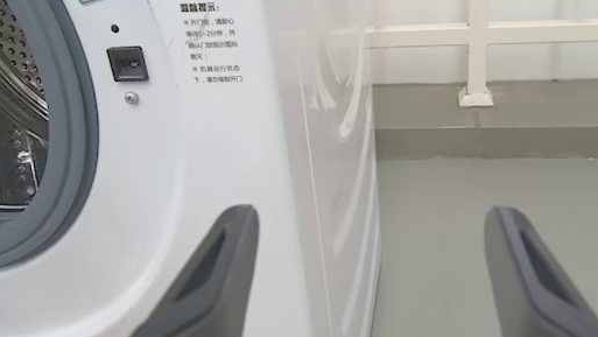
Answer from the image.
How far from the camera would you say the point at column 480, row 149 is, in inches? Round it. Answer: around 46 in
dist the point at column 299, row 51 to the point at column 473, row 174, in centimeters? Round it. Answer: around 80 cm
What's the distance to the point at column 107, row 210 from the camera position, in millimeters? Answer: around 422 mm
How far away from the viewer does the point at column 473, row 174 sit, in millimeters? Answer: around 1101 mm
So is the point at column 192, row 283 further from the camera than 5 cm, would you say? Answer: yes
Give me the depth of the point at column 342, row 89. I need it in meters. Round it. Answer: around 0.51 m
